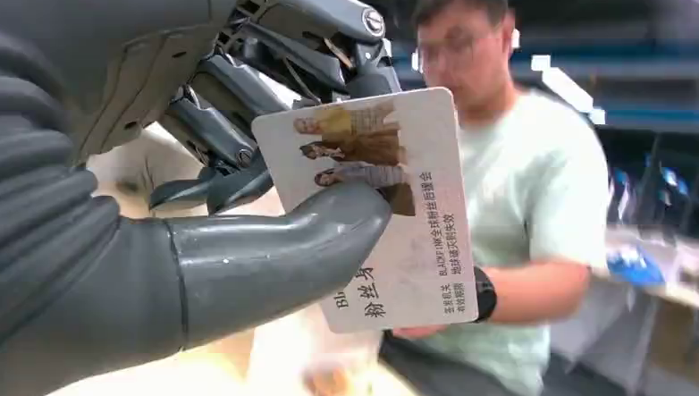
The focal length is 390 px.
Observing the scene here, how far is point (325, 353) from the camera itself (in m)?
0.523

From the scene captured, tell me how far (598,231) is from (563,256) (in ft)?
0.246

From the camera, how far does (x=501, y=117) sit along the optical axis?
68.1cm

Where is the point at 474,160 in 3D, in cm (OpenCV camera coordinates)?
(22.5, -6.8, 69.7)

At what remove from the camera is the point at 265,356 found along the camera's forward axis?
1.525 feet

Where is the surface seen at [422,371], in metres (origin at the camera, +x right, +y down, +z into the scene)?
(0.128, 0.304, 0.677)

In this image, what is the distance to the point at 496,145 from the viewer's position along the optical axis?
2.213 ft

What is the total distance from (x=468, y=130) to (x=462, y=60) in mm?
147

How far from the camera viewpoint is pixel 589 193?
1.939 ft

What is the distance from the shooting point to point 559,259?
1.854 ft

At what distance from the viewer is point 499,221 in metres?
0.666

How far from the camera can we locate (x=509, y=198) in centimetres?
65.3

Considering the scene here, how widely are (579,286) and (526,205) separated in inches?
6.10

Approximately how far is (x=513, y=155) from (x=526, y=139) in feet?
0.109

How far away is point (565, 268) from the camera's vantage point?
0.552m

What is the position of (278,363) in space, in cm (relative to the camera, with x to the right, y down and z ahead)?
(-8.7, 20.4, 47.9)

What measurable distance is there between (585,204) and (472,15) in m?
0.333

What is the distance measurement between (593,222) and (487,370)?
0.324 metres
